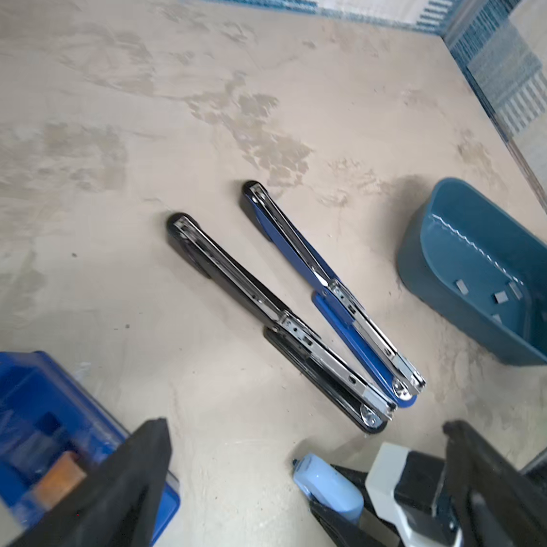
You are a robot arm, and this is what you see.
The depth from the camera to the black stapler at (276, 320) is 316mm.
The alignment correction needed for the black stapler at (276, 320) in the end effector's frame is 25mm to the left and 108mm down.
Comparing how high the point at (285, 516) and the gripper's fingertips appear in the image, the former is lower.
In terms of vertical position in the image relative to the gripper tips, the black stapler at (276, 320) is further up.
